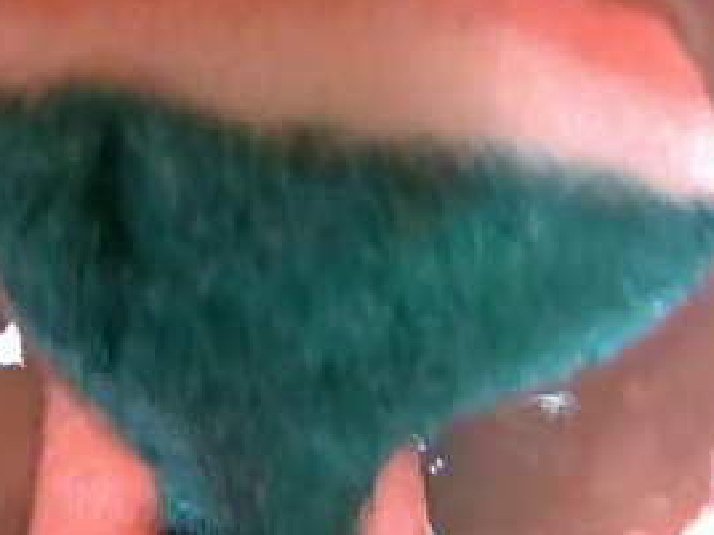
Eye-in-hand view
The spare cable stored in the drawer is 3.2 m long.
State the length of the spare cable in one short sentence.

The spare cable is 3.2 m long.

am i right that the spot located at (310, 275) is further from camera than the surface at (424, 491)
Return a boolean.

False

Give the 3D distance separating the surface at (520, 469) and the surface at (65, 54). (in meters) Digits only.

0.067

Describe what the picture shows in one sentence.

A close-up shows a dark green, fuzzy-looking shape below a smooth pinkish-orange surface, with reddish parts at the bottom and a brownish background.

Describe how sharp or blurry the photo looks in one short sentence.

The photo is blurry and lacks fine detail.

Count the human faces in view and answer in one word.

Zero

